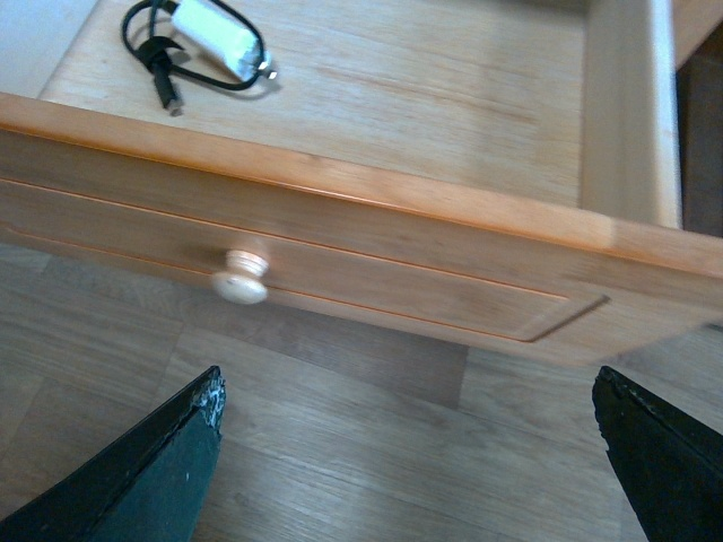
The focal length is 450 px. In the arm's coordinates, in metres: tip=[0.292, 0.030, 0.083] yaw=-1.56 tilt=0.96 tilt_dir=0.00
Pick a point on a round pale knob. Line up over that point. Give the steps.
Round pale knob: at (243, 277)
Spot straight below the gripper: (361, 461)
Error right in the image ≈ -0.058 m
Error up in the image ≈ 0.060 m
Image right, in the arm's axes = (cos(yaw), sin(yaw)) = (cos(-1.56), sin(-1.56)) = (0.011, -1.000)
Image up, in the arm's axes = (-sin(yaw), cos(yaw)) = (1.000, 0.011)
Move = error right * image right + error up * image up = -0.058 * (0.011, -1.000) + 0.060 * (1.000, 0.011) = (0.059, 0.059) m
Target = tip + move = (0.292, 0.030) + (0.059, 0.059) = (0.351, 0.089) m
Distance to move = sqrt(0.059^2 + 0.059^2) = 0.083 m
Lined up before moving (within 0.02 m)? 0.083 >= 0.02, so no
